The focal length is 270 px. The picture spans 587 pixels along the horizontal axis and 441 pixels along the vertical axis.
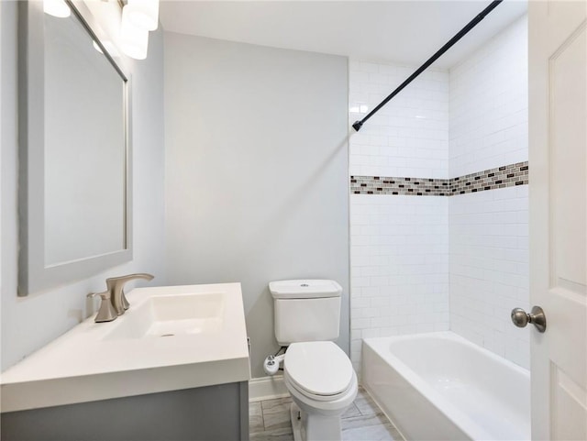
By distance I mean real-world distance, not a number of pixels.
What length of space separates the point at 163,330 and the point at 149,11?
1.26 meters

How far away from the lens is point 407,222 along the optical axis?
2115 mm

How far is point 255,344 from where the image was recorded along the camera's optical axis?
1.86 metres

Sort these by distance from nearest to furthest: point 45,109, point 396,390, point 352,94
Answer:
point 45,109
point 396,390
point 352,94

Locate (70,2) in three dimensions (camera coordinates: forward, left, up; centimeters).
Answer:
(77, 65, 63)

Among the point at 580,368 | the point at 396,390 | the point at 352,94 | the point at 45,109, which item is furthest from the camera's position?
the point at 352,94

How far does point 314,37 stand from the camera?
180 cm

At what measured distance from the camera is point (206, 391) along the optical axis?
1.99 ft

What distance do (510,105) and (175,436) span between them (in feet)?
7.57

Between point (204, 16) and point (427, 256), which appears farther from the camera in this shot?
point (427, 256)

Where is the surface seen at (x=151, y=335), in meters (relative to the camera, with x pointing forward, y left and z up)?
(1.09, 0.58, -0.47)

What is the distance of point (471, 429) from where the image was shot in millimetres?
1161

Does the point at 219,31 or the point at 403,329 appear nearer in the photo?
the point at 219,31

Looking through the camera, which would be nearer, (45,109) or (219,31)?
(45,109)

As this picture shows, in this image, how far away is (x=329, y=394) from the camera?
1208 millimetres

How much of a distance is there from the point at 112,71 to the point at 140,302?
36.5 inches

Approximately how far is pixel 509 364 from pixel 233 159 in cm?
221

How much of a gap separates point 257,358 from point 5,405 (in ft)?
4.93

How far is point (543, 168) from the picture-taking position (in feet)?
2.26

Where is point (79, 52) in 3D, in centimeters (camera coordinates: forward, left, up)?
(85, 68, 53)

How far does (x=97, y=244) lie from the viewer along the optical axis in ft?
3.10

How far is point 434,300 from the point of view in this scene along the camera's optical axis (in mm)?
2141

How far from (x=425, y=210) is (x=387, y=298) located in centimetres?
76
